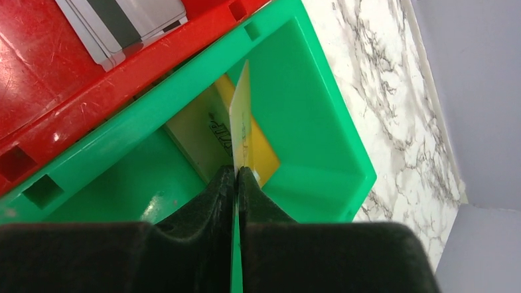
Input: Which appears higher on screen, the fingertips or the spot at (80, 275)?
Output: The fingertips.
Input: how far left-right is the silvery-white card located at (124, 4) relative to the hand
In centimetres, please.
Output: Left 5.9 cm.
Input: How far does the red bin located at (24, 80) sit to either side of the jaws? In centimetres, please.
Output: Left 9.7 cm.
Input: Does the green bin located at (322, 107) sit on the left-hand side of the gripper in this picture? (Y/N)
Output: N.
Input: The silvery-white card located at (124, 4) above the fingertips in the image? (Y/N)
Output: Y.
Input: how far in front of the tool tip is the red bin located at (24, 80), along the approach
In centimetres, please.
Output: About 2.2 cm.
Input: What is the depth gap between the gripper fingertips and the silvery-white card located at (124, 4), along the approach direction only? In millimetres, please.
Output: About 68 mm.
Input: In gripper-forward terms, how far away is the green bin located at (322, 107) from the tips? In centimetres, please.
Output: About 2.9 cm.
